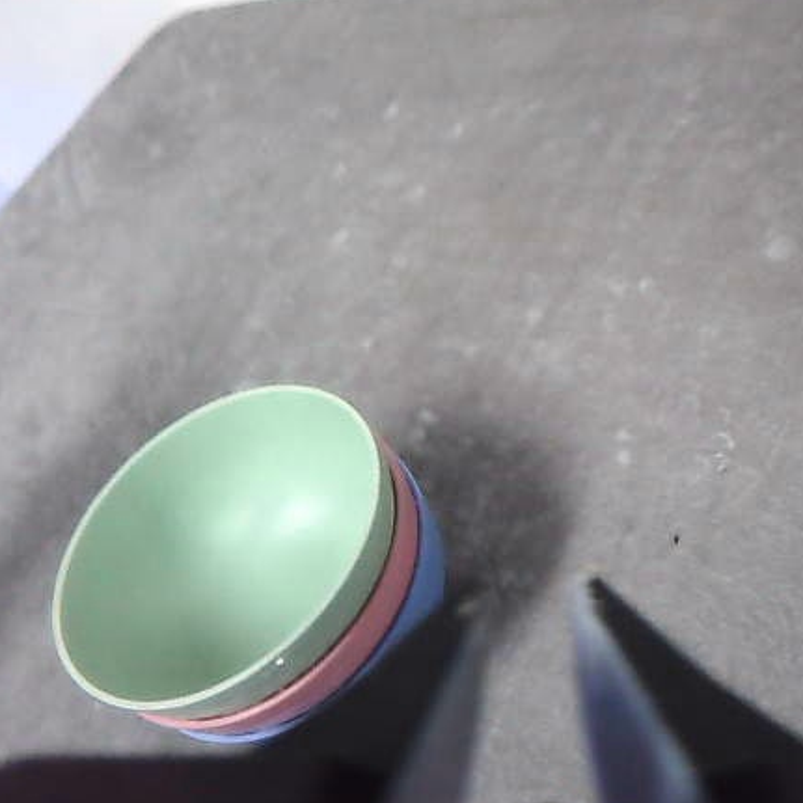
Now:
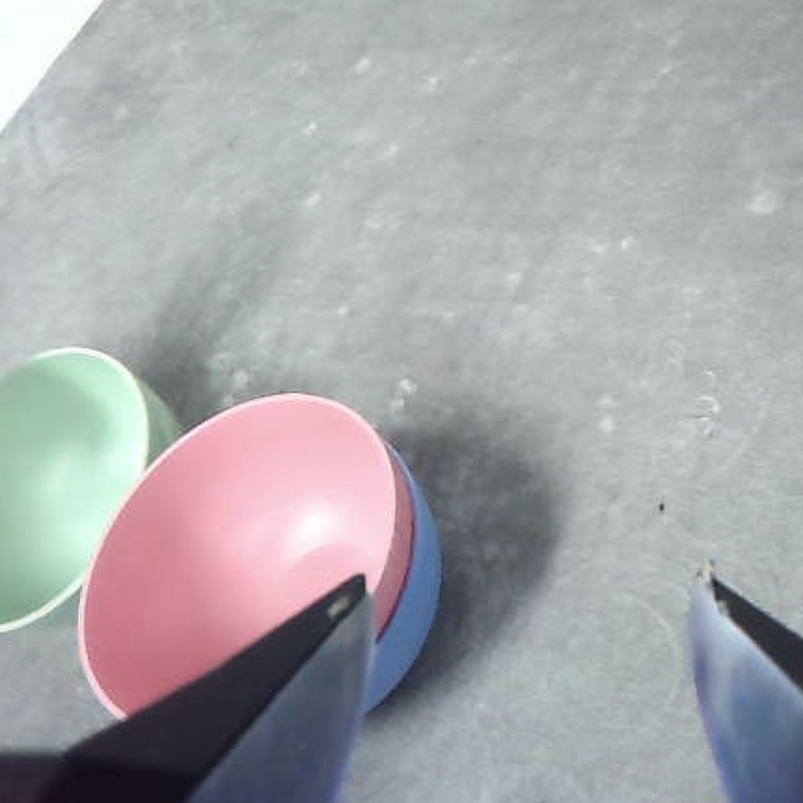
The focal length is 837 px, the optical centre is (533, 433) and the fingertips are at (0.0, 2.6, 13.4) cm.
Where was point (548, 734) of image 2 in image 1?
[560, 760]
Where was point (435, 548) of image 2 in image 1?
[439, 565]
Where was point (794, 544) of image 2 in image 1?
out of view
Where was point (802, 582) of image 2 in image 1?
out of view
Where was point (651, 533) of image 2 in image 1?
[665, 565]
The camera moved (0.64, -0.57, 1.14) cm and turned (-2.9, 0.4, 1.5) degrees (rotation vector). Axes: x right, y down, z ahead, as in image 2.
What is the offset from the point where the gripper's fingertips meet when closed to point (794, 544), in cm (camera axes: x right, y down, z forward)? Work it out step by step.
Match in image 1: out of view, so can't triangulate
Depth by eye ~ 35.8 cm
Right of the camera = (x - centre x) * depth / focal length = (794 - 533) * 35.8 / 837 = 11.2 cm
Down from the camera = (y - centre y) * depth / focal length = (544 - 433) * 35.8 / 837 = 4.7 cm
Offset = (right, down, depth) - fingertips = (11.2, 4.7, 35.8) - (0.0, 2.6, 13.4) = (11.2, 2.1, 22.4) cm
Is that point where the fingertips would close? no
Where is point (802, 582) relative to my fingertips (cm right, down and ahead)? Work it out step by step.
Match in image 1: out of view, so can't triangulate
Depth by eye ~ 35.0 cm
Right of the camera = (x - centre x) * depth / focal length = (802 - 533) * 35.0 / 837 = 11.2 cm
Down from the camera = (y - centre y) * depth / focal length = (582 - 433) * 35.0 / 837 = 6.2 cm
Offset = (right, down, depth) - fingertips = (11.2, 6.2, 35.0) - (0.0, 2.6, 13.4) = (11.2, 3.6, 21.6) cm
Is that point where the fingertips would close? no
